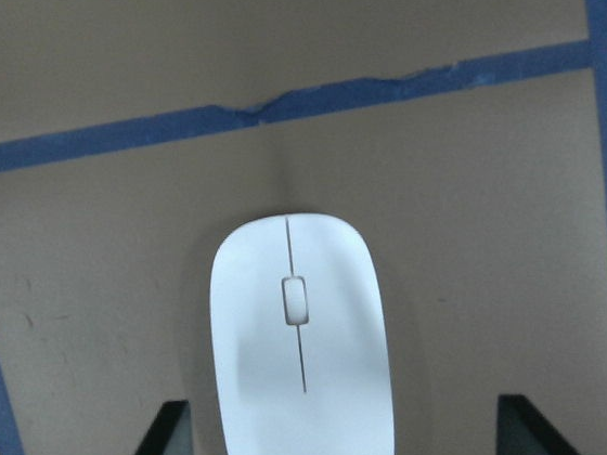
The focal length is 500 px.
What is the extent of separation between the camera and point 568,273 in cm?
18.9

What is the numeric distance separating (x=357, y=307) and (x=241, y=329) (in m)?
0.04

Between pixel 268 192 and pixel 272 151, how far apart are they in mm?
15

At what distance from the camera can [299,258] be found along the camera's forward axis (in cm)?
16.8

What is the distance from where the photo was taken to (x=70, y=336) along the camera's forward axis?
18.7 cm

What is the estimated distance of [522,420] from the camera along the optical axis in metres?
0.13

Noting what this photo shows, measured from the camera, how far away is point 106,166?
0.584ft

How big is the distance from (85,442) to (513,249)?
0.18 metres

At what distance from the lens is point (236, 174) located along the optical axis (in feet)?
0.59

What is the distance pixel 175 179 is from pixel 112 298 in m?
0.05

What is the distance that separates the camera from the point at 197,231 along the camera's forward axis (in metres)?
0.18

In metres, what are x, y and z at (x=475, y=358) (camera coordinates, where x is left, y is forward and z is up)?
(-0.065, 0.192, -0.050)

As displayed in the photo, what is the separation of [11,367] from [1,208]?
0.06m

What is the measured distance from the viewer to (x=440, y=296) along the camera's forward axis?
188mm

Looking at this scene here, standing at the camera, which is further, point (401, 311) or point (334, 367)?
point (401, 311)

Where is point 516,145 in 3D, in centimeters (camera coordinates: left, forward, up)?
(-7.6, 18.1, 2.9)

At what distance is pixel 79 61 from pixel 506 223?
16.2 centimetres

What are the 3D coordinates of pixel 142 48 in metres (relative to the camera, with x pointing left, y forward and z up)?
(0.055, 0.173, 0.062)

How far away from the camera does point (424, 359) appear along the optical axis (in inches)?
7.55
